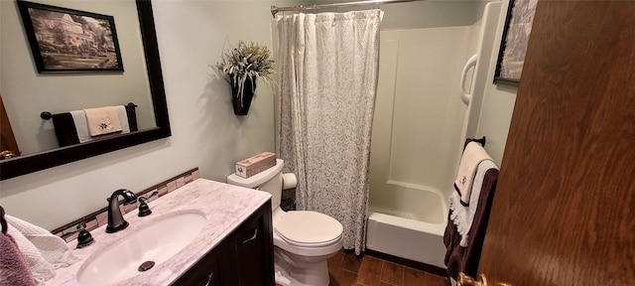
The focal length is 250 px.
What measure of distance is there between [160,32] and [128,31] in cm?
13

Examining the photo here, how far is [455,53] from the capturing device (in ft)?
7.24

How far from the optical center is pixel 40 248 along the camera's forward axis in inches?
30.1

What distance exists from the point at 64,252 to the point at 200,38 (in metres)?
1.08

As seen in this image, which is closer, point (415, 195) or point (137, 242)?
point (137, 242)

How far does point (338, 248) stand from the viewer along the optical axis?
1.62 m

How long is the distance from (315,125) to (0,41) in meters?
1.52

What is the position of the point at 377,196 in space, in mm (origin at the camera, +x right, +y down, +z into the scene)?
(657, 581, 2764)

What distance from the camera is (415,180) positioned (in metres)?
2.64

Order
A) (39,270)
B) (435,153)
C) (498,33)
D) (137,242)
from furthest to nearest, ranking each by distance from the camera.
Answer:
(435,153) > (498,33) > (137,242) > (39,270)

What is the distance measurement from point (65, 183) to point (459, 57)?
8.73 ft

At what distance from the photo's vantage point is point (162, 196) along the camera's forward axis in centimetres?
124

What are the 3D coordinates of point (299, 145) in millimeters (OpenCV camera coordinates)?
(-145, 20, 1995)

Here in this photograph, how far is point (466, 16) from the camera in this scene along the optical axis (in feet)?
6.86

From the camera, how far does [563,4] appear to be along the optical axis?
1.47 feet

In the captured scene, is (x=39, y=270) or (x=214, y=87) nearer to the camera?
(x=39, y=270)

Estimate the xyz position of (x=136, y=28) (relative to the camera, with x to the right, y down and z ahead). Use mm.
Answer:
(-773, -489, 1079)

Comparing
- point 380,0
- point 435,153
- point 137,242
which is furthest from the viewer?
point 435,153

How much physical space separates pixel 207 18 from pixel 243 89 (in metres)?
0.42

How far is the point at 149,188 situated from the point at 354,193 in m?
1.35

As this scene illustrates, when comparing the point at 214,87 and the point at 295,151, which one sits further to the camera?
the point at 295,151

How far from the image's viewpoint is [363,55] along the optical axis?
171cm

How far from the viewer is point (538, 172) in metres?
0.47
